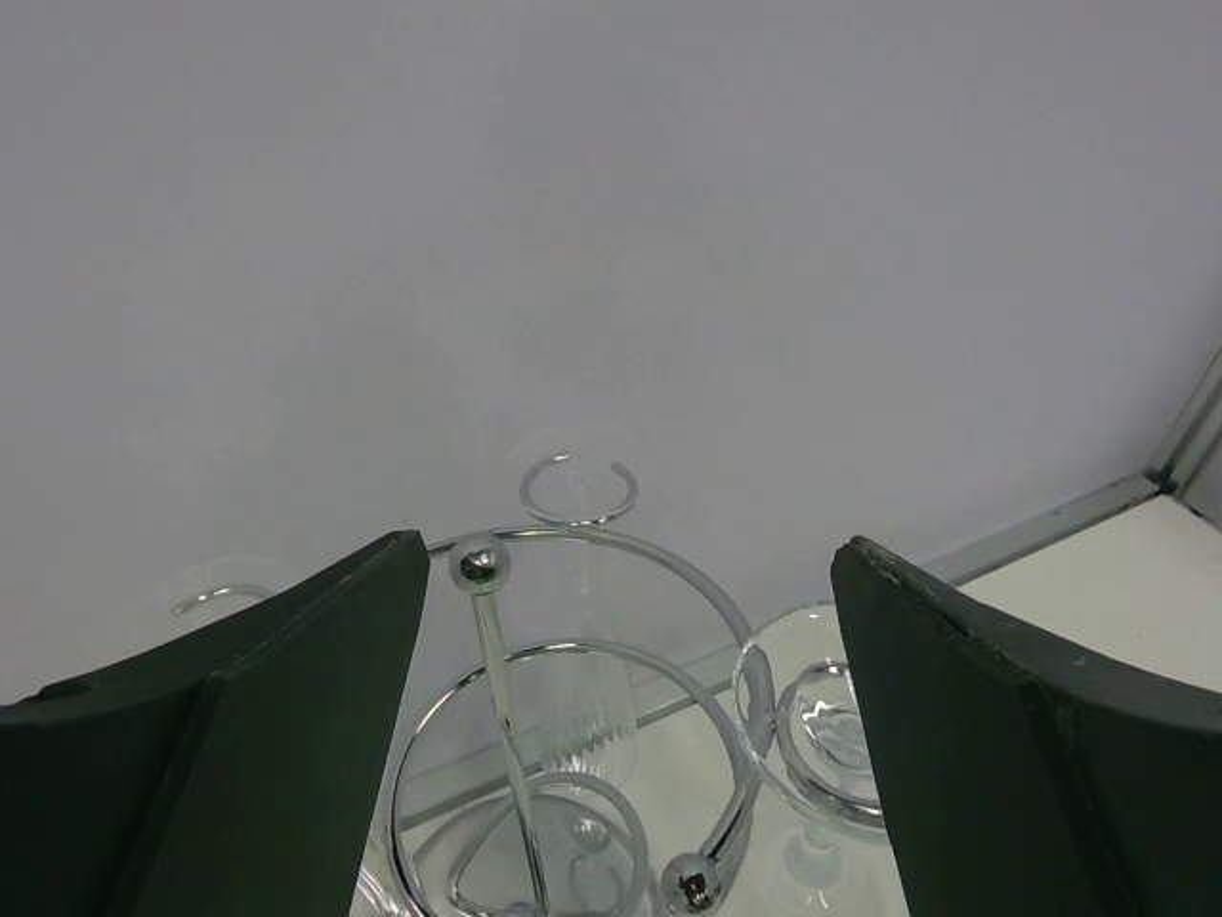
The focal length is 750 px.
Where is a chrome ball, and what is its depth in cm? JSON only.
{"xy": [694, 877], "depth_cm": 16.7}
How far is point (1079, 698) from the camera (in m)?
0.072
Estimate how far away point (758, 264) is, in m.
0.335
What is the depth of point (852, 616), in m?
0.138
